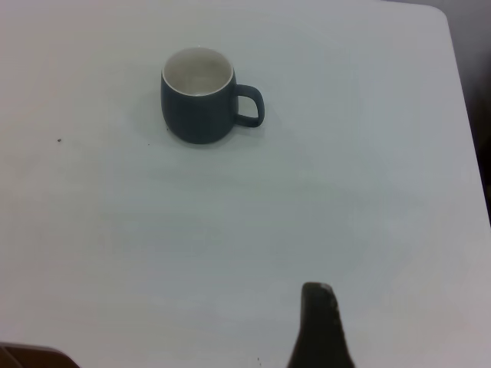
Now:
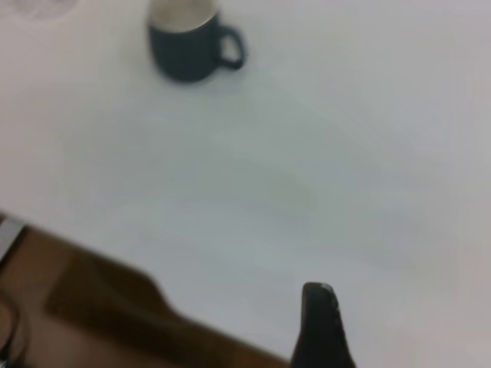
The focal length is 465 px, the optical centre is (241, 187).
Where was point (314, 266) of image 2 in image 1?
[231, 295]
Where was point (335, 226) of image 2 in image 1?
[243, 250]
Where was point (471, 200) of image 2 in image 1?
[360, 194]
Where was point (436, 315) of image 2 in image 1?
[355, 310]
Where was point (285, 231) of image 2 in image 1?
[195, 268]
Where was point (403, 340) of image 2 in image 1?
hidden
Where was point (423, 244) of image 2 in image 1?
[327, 245]
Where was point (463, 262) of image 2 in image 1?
[367, 253]
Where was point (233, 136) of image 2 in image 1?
[122, 185]
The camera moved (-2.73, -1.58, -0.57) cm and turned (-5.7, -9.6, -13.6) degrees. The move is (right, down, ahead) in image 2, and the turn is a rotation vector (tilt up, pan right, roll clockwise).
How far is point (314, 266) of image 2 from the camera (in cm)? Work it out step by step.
In image 1: (231, 295)
Lens distortion: small
With the camera's turn undone = (231, 295) rotated by (5.7, 9.6, 13.6) degrees = (289, 252)
Parallax in x = 289 − 314 = -25 px
Pixels from centre = 289 − 241 = 48 px
Depth = (focal length × move right − pixels from centre × move ahead) / parallax = (465 × (-2.73) − 48 × (-0.57)) / (-25) = (-1269.45 − (-27.36)) / (-25) = -1242.09 / (-25) = 49.7 cm
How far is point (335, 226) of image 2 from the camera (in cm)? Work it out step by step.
In image 1: (243, 250)
Lens distortion: small
With the camera's turn undone = (243, 250) rotated by (5.7, 9.6, 13.6) degrees = (311, 212)
Parallax in x = 311 − 335 = -24 px
Pixels from centre = 311 − 241 = 70 px
Depth = (focal length × move right − pixels from centre × move ahead) / parallax = (465 × (-2.73) − 70 × (-0.57)) / (-24) = (-1269.45 − (-39.9)) / (-24) = -1229.55 / (-24) = 51.2 cm
